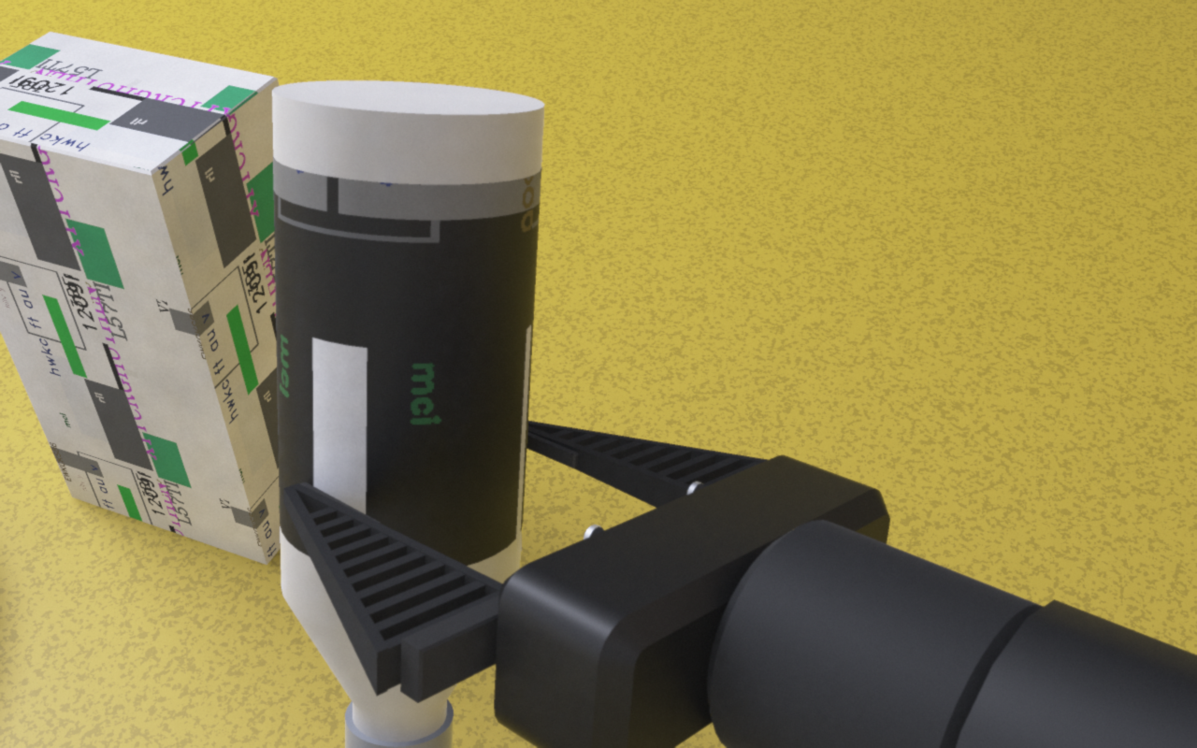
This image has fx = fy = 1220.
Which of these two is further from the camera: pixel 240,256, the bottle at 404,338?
pixel 240,256
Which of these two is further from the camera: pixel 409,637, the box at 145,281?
box at 145,281
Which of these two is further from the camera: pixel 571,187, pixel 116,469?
pixel 571,187
